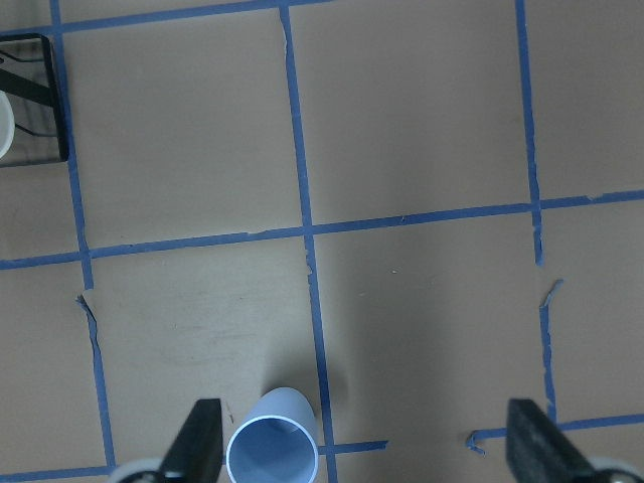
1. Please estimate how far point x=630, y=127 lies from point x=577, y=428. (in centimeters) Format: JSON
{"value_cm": 32.2}
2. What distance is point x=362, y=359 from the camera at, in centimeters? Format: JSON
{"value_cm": 49.8}
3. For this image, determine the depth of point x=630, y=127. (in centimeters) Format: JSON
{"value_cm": 48.2}
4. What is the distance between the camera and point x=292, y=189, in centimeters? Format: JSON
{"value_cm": 49.1}
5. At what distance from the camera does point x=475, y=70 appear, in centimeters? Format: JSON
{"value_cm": 48.2}
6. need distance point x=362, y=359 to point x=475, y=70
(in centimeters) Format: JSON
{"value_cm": 32.4}
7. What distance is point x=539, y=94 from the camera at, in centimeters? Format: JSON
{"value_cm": 48.2}
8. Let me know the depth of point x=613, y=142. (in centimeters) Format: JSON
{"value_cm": 48.3}
